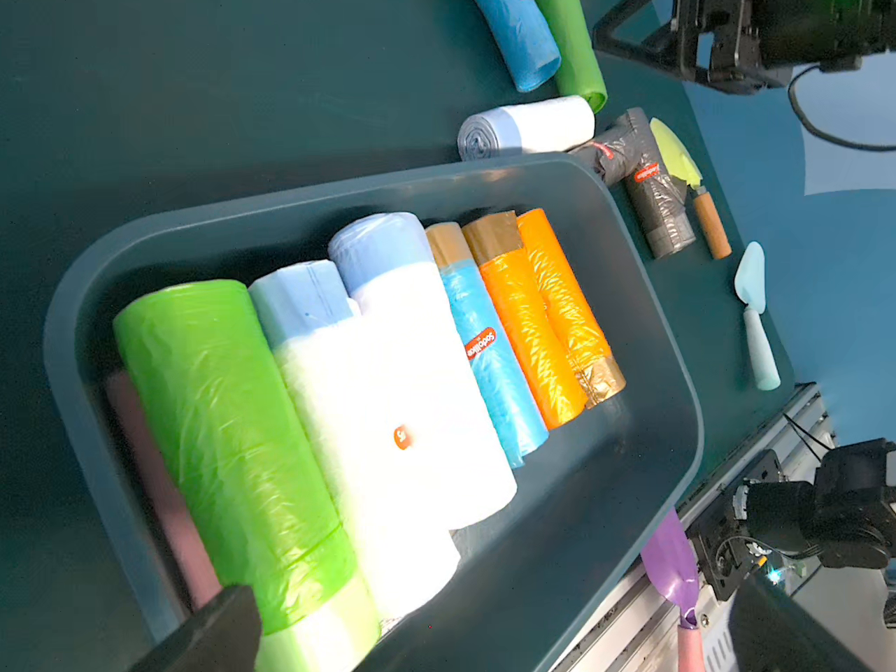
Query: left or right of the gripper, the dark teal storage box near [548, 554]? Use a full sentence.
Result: To line up with the dark teal storage box near [548, 554], the gripper must shift right.
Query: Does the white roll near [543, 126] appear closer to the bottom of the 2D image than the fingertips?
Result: No.
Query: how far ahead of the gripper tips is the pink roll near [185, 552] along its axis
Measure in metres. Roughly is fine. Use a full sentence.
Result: Measured along the approach axis, the fingertips are short of the pink roll near [185, 552] by 0.06 metres.
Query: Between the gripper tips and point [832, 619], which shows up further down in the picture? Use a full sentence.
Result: Point [832, 619] is further down in the picture.
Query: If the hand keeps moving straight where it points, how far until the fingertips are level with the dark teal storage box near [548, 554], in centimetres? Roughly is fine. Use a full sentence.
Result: In the pointing direction, the distance still to close between the jaws and the dark teal storage box near [548, 554] is 15 centimetres.
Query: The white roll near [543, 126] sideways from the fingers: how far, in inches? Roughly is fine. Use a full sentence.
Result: To line the gripper up with the white roll near [543, 126], it needs to move 2 inches to the right.
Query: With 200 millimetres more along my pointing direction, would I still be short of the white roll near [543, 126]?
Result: yes
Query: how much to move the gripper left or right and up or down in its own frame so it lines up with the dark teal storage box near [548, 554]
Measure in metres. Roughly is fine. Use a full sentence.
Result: It's 0.04 metres to the right and 0.18 metres down in the gripper's frame.
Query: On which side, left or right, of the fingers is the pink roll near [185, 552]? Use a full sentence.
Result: Compared with the jaws, the pink roll near [185, 552] is off to the left.
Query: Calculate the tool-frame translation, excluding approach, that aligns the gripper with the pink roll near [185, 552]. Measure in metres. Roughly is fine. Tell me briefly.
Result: It's 0.12 metres to the left and 0.07 metres down.
